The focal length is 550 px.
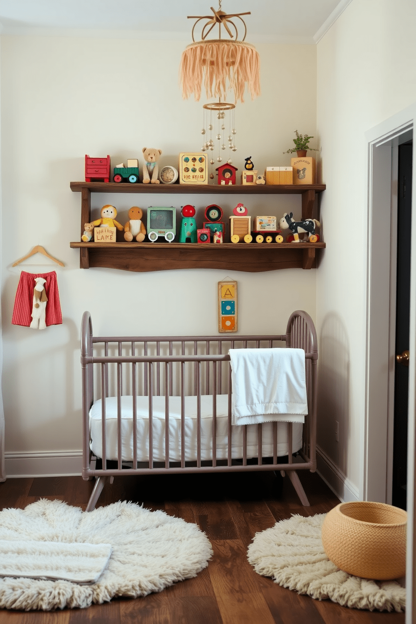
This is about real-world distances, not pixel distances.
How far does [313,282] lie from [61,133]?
1.64 metres

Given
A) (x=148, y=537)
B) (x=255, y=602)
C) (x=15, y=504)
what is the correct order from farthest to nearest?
(x=15, y=504)
(x=148, y=537)
(x=255, y=602)

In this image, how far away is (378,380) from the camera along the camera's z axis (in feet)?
7.78

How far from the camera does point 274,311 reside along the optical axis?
126 inches

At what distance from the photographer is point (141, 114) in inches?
120

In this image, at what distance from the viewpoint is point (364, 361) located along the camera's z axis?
2.39 metres

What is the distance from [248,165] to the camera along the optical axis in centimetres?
300

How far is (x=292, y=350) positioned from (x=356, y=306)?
0.36 metres

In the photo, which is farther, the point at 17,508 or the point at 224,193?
the point at 224,193

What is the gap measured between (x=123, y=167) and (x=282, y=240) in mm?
947

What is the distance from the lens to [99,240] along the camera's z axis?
9.61ft

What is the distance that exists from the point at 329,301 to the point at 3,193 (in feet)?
6.16

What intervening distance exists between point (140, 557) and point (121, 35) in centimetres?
261

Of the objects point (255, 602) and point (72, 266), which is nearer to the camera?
point (255, 602)

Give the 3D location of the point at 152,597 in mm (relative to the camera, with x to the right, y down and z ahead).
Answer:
(-193, 998, 1910)

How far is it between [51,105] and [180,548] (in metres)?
2.35

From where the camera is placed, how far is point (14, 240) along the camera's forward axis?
119 inches

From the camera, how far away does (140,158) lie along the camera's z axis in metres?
3.05

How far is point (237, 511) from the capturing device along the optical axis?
2586mm

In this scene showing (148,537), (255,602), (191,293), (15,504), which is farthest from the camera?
(191,293)

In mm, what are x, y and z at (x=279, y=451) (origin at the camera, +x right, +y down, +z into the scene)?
(346, 681, 2660)

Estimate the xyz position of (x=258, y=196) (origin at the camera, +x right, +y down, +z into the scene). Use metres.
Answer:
(0.29, -0.66, 3.15)

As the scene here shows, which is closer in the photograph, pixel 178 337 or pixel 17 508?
pixel 17 508
